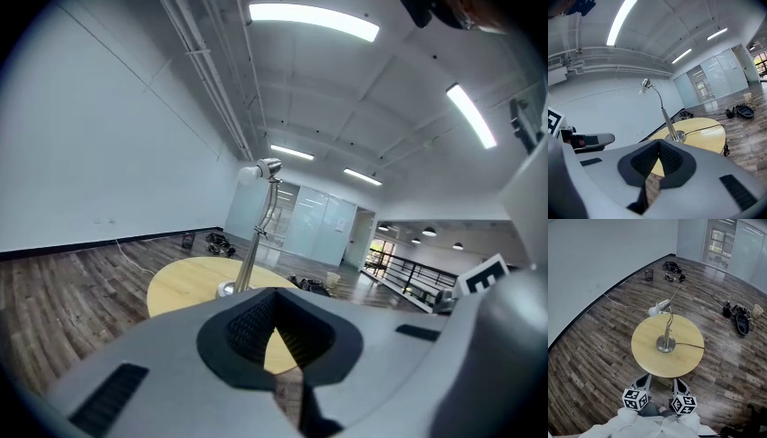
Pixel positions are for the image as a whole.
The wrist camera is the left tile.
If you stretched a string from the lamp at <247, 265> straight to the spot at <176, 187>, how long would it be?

My estimate is 2.71 m.

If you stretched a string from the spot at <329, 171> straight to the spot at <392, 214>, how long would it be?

My estimate is 2.69 m.

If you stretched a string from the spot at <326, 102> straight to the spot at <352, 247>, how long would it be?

My estimate is 5.11 m.

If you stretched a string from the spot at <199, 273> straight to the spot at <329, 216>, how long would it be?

My estimate is 4.76 m.

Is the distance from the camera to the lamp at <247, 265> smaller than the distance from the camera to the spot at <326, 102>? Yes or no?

yes

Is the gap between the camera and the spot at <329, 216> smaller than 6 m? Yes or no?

yes

